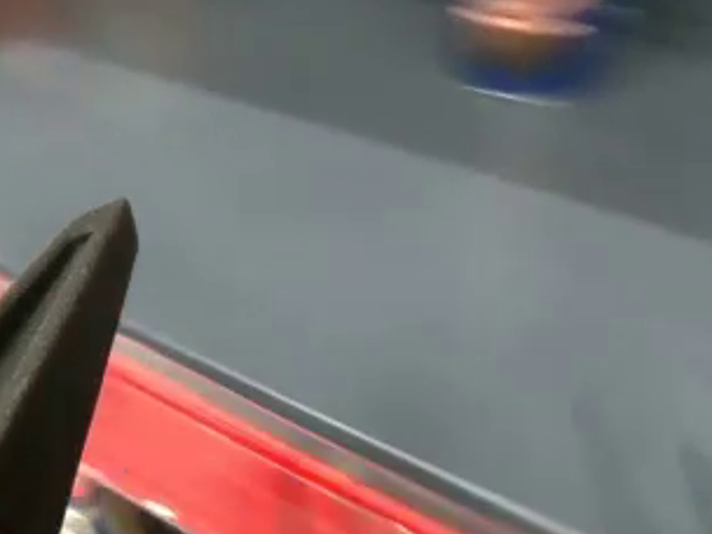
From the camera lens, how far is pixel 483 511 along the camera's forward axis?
0.643 feet

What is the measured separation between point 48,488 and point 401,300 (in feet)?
0.552

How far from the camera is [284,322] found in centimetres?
24.5

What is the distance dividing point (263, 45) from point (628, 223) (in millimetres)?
214

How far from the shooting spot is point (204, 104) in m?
0.352

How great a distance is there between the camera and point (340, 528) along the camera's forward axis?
0.219 metres

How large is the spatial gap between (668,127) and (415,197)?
128 mm

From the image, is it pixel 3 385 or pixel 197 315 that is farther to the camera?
pixel 197 315

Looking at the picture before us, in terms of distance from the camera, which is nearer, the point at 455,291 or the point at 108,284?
the point at 108,284

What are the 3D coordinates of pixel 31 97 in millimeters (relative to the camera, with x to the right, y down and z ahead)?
(-152, -80, 363)

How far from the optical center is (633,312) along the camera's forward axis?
246mm

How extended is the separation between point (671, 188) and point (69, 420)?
0.859 ft

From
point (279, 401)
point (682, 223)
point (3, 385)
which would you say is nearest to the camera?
point (3, 385)

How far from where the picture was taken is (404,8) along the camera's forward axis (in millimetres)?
431

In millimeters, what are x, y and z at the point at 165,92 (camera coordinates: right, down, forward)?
(-90, -83, 363)

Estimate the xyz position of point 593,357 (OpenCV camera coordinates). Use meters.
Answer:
(0.073, 0.027, 0.231)

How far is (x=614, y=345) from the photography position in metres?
0.235

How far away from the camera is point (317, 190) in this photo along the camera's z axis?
29.8 cm

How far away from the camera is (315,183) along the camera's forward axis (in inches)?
11.90

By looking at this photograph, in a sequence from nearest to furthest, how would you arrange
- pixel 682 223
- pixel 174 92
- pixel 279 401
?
pixel 279 401
pixel 682 223
pixel 174 92

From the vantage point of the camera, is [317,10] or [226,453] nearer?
[226,453]

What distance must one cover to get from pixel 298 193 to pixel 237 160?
3.6cm

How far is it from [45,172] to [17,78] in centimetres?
9.2
